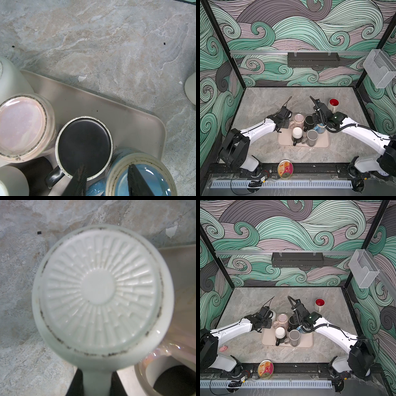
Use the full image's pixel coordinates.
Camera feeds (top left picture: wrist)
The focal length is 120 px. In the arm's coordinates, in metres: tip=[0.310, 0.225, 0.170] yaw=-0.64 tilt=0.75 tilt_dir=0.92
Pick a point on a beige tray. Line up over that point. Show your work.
Beige tray: pixel (125, 116)
Going straight down, the gripper lands at: (104, 159)
Offset right in the image ≈ 0.047 m
Offset up in the image ≈ 0.075 m
Image right, in the arm's axes = (cos(yaw), sin(yaw)) = (cos(-0.64), sin(-0.64)) = (0.802, -0.597)
Image up, in the arm's axes = (-sin(yaw), cos(yaw)) = (0.597, 0.802)
Move = offset right × image right + offset up × image up = 0.047 × (0.802, -0.597) + 0.075 × (0.597, 0.802) = (0.082, 0.032) m
New position = tip + move = (0.310, 0.225) + (0.082, 0.032) = (0.392, 0.257) m
Length of the move = √(0.082² + 0.032²) = 0.088 m
Lined up before moving (within 0.02 m)? 0.088 ≥ 0.02, so no
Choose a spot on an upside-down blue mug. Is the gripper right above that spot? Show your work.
Upside-down blue mug: pixel (157, 183)
Going straight down, the gripper lands at: (104, 159)
Offset right in the image ≈ 0.061 m
Offset up in the image ≈ -0.021 m
Image right, in the arm's axes = (cos(yaw), sin(yaw)) = (cos(-0.64), sin(-0.64)) = (0.802, -0.597)
Image up, in the arm's axes = (-sin(yaw), cos(yaw)) = (0.597, 0.802)
Move = offset right × image right + offset up × image up = 0.061 × (0.802, -0.597) + (-0.021) × (0.597, 0.802) = (0.036, -0.053) m
New position = tip + move = (0.310, 0.225) + (0.036, -0.053) = (0.346, 0.172) m
Length of the move = √(0.036² + (-0.053)²) = 0.064 m
Lined up (within 0.02 m)? 0.064 ≥ 0.02, so no
